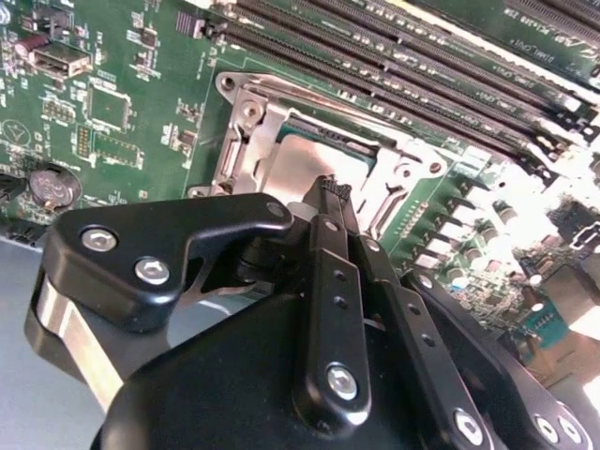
distance from camera to the point at [502, 342]?
22.0 centimetres
Work out how far the point at [277, 172] is from the camera's viewpoint.
16.0 centimetres
Which is more close to camera, the point at [308, 263] or the point at [198, 129]?
the point at [308, 263]
i need the depth for the point at [193, 285]
9.7 centimetres
camera to the point at [112, 244] distance pls
7.4 centimetres
Is the gap between the camera and the point at [396, 338] smaller than 10 centimetres?
yes
